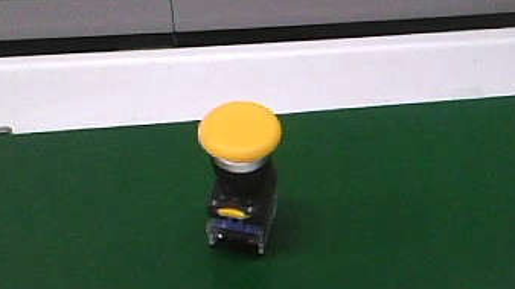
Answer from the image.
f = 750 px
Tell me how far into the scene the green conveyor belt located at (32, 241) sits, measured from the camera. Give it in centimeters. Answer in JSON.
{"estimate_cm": 38.4}

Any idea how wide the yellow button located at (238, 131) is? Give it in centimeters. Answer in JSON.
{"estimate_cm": 3.7}

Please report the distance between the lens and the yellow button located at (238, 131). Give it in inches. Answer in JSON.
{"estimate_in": 13.2}

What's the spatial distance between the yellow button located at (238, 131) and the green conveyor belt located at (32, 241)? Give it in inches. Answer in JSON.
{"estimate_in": 5.1}

